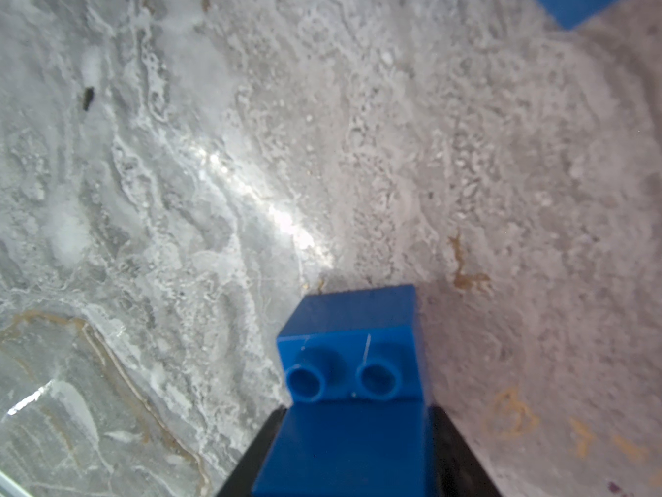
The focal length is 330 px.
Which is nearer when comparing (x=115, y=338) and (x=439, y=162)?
(x=439, y=162)

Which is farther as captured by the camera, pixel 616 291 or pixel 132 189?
pixel 132 189

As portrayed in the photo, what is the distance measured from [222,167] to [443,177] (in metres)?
0.056

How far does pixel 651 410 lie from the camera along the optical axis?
0.079 m

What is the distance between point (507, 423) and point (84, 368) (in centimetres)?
14.5

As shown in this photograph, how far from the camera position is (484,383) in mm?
89

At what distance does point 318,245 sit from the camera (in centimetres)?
8.9

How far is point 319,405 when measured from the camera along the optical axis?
79mm

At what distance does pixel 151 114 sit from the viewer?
0.089 metres

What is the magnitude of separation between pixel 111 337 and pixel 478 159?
0.127 meters

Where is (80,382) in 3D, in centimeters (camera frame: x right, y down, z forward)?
(-9.3, 4.7, 13.2)

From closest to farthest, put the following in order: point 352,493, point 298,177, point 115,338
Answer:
1. point 352,493
2. point 298,177
3. point 115,338

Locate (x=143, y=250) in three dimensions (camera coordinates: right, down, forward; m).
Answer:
(-0.056, 0.001, 0.104)

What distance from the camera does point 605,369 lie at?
7.9cm

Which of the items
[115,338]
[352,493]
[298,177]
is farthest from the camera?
[115,338]

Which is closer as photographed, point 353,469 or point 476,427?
point 353,469

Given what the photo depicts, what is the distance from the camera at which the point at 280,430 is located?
7.6 centimetres

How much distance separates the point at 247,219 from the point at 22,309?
99 mm

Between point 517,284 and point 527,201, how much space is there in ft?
0.063

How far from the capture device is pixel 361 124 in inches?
3.00

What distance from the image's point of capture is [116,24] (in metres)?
0.084

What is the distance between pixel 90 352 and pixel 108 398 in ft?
0.060

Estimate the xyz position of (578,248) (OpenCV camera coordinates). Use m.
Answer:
(0.057, 0.000, 0.072)
